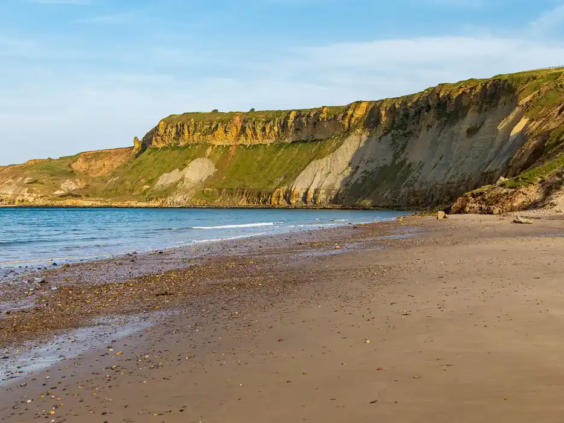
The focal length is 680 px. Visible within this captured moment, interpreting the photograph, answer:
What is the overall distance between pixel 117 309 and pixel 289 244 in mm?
12741

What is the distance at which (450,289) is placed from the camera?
9.42 meters

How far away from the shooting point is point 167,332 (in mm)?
8116

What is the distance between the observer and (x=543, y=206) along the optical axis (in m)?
32.8

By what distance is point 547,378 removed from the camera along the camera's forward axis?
4632mm

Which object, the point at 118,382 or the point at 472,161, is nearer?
the point at 118,382

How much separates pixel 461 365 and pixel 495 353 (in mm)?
455

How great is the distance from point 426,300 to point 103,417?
15.9 feet

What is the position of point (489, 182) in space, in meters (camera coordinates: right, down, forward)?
(18.50, -2.58, 58.73)

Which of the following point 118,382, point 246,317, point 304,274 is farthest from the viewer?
point 304,274

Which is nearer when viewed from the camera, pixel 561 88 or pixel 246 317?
pixel 246 317

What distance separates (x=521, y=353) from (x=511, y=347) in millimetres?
261

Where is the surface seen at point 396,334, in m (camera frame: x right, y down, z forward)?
(1.15, 1.24, 6.72)

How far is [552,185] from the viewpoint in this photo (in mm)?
34604

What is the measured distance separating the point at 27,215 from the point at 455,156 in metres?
47.8

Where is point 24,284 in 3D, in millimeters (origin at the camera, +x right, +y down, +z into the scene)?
(-5049, 1465, 14488)

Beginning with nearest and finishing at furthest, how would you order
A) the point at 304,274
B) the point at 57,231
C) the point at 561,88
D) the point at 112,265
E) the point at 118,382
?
the point at 118,382 → the point at 304,274 → the point at 112,265 → the point at 57,231 → the point at 561,88

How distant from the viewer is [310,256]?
1745 centimetres

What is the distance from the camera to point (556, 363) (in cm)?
498

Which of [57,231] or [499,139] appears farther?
[499,139]

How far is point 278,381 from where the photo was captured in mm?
5430

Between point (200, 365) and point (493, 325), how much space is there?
9.47ft

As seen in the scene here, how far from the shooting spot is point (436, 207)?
225 feet
